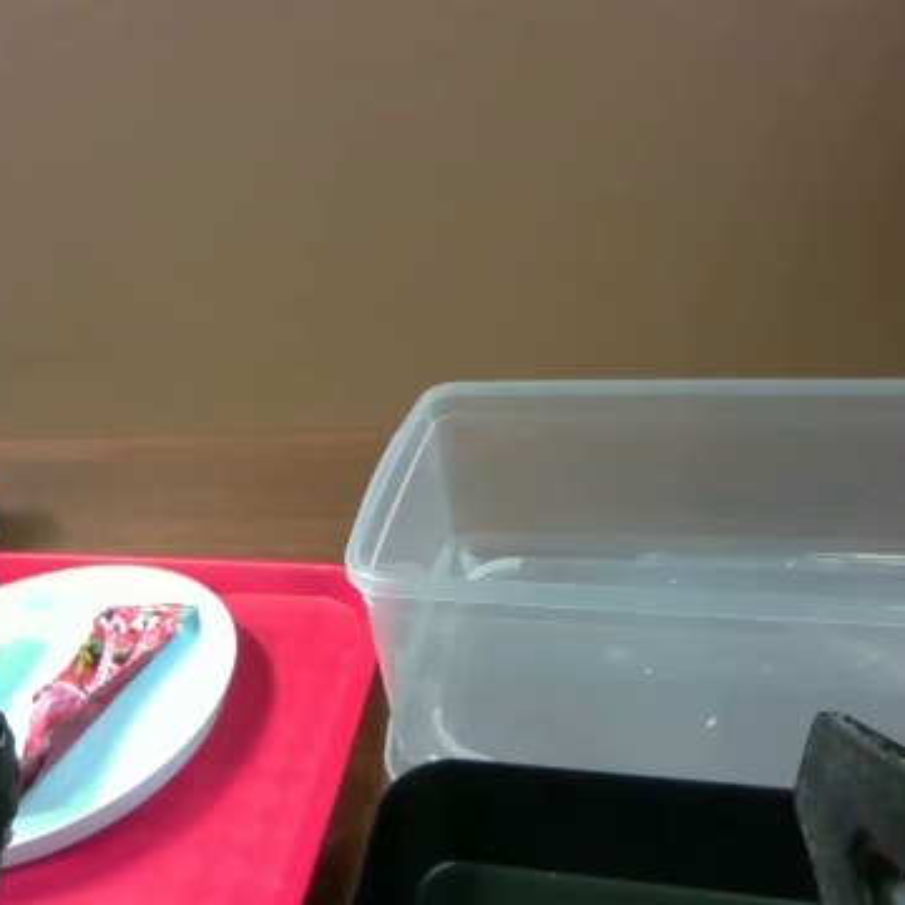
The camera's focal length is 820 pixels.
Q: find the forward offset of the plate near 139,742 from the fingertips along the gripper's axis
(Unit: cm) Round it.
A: Still 19 cm.
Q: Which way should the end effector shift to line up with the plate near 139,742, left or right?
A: Looks like left.
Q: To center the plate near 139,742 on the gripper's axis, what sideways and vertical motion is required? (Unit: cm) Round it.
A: Move the gripper 11 cm to the left and 19 cm down.
